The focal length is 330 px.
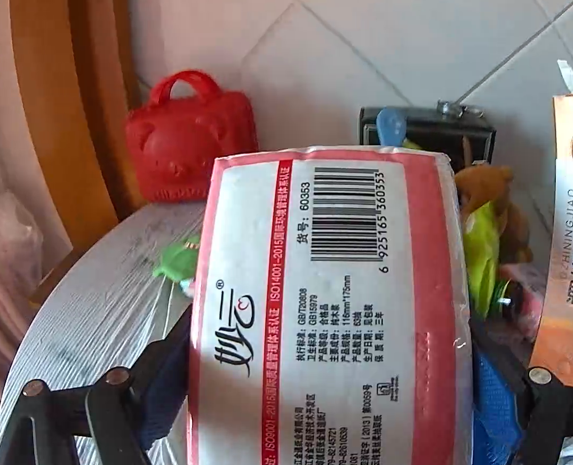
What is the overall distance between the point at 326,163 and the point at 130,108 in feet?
2.552

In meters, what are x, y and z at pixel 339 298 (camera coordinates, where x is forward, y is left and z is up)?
(0.084, -0.014, -0.017)

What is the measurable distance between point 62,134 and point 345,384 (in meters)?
0.940

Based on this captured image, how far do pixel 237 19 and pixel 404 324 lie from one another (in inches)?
29.83

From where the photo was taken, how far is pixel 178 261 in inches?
17.96

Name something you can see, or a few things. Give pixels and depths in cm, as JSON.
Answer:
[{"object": "striped cover", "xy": [103, 296], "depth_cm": 52.1}, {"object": "pink-and-white tissue pack", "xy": [332, 328], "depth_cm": 8.2}, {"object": "red bear-faced bag", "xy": [191, 141], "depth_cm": 63.9}, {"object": "black box", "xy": [434, 130], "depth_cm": 55.4}]

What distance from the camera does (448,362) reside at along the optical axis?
0.244 feet

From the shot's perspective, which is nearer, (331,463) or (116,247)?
(331,463)

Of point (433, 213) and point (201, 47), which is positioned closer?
point (433, 213)

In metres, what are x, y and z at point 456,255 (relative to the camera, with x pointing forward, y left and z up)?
(0.085, -0.048, -0.007)

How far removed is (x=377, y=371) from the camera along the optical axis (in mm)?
76

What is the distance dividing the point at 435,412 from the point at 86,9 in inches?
36.33

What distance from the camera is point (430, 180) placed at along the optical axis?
0.093 meters

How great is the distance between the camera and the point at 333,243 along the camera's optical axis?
3.53 inches

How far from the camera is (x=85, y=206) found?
85.1 centimetres

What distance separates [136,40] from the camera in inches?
27.14

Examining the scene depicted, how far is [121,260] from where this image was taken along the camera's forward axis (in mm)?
601

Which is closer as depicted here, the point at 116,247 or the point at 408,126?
the point at 408,126
